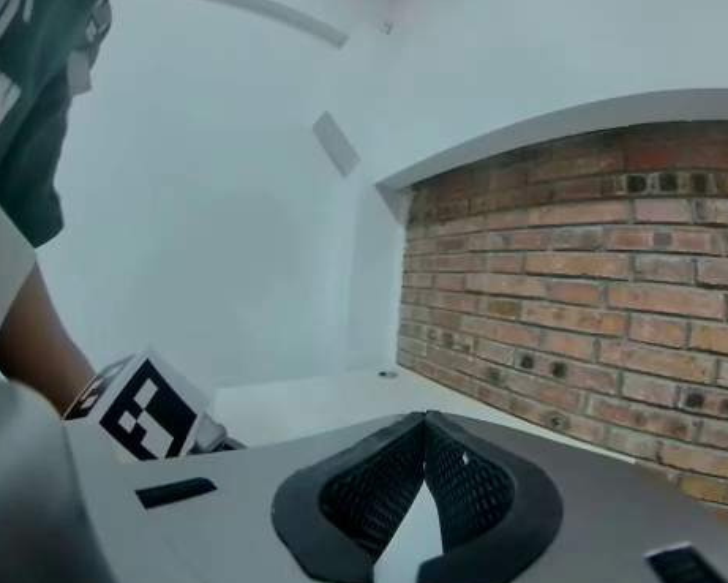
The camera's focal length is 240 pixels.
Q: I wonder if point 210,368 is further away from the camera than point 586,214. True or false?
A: True.
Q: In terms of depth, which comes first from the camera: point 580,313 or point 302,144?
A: point 580,313
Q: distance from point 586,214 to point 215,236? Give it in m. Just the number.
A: 1.044
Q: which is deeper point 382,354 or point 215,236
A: point 382,354
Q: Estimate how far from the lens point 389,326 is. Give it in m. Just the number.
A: 0.909
